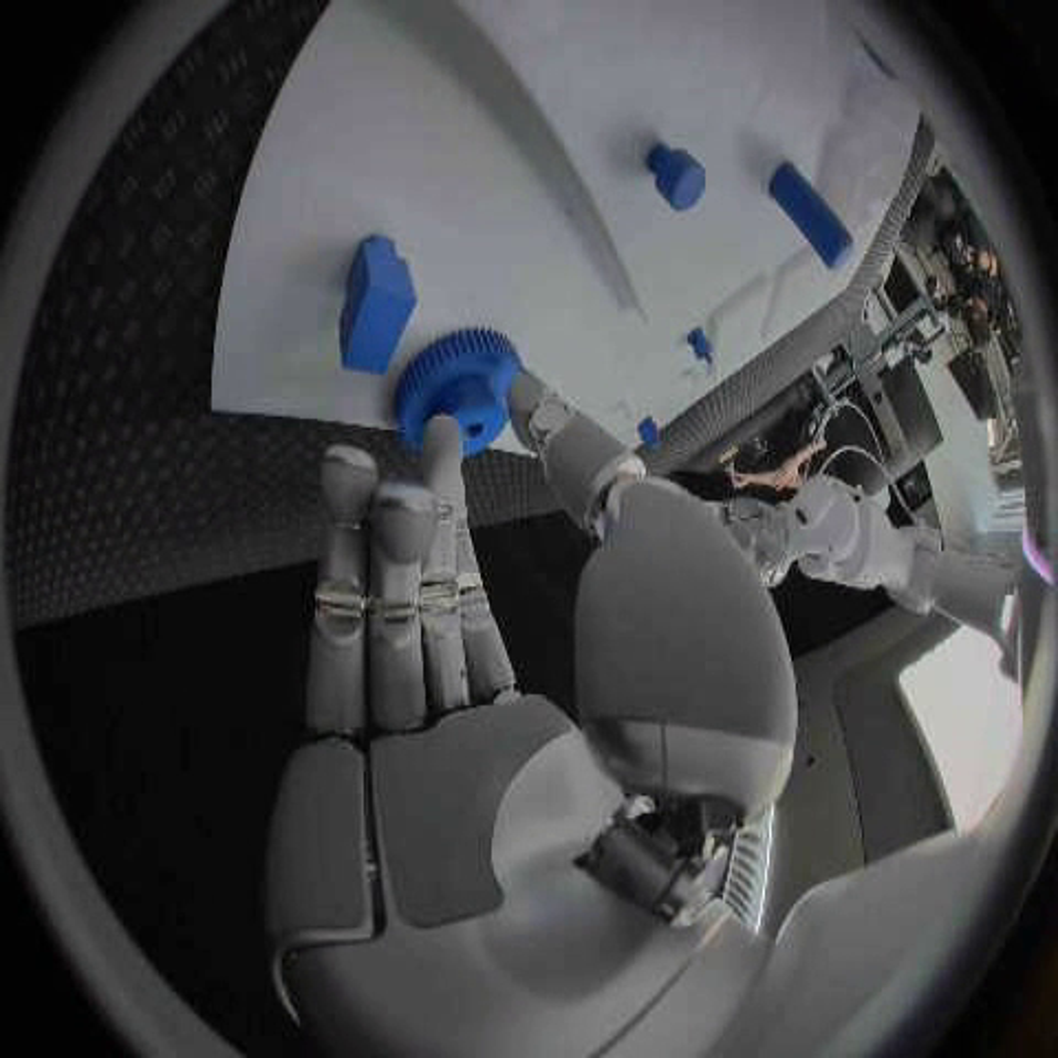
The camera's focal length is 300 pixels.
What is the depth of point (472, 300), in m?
0.095
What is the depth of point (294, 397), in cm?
8.8
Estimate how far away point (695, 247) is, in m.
0.100
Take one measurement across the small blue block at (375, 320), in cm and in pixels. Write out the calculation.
Real size ≈ 3.0 cm
Edges: (366, 374), (389, 241)
Size in pixels = √((389 - 366)² + (374 - 241)²) = 135 px
